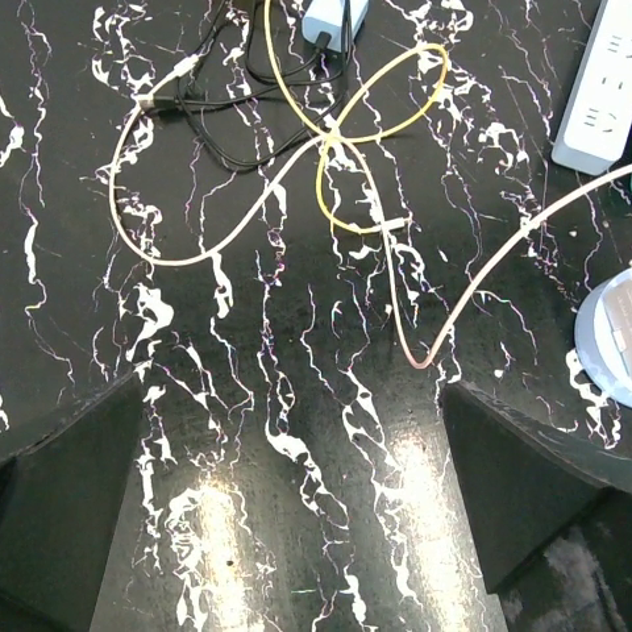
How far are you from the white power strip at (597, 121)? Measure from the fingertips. Around 36.4 cm
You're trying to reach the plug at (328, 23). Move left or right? Right
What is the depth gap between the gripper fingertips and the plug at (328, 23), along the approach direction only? Around 36.4 cm
